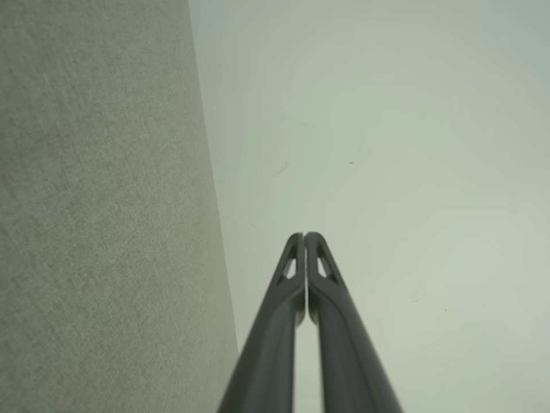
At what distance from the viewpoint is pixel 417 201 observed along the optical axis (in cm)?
58.2

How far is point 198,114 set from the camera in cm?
31.4

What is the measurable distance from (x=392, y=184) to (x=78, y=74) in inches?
22.13

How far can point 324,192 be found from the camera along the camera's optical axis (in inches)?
24.95

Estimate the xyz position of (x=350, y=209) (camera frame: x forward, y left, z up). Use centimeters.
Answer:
(63.6, -17.3, -0.7)

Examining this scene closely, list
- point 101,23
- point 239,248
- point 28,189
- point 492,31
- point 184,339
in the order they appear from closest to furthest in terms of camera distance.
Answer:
point 28,189
point 101,23
point 184,339
point 492,31
point 239,248

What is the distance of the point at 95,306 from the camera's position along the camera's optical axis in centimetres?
16.8

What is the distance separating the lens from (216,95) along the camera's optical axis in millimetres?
582

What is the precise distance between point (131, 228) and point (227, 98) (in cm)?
45.2

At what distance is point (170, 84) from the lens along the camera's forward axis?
0.240 m

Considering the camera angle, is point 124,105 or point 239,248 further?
point 239,248

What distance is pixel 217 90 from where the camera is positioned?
0.577 metres

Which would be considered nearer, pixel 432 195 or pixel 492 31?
pixel 492 31

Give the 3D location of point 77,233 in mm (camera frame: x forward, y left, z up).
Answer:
(152, 103, -14)

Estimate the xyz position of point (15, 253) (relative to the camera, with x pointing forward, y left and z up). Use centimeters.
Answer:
(12.2, 10.9, -2.0)

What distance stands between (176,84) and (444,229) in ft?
1.940

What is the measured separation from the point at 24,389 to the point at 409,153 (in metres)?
0.602

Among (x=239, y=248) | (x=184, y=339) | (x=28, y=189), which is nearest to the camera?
(x=28, y=189)

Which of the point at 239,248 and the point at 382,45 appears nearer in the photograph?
the point at 382,45

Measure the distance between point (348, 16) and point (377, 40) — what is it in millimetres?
67

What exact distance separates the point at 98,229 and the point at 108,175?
0.032 meters

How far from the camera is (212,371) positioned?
381 millimetres

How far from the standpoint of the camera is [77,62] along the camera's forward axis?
14.5 cm
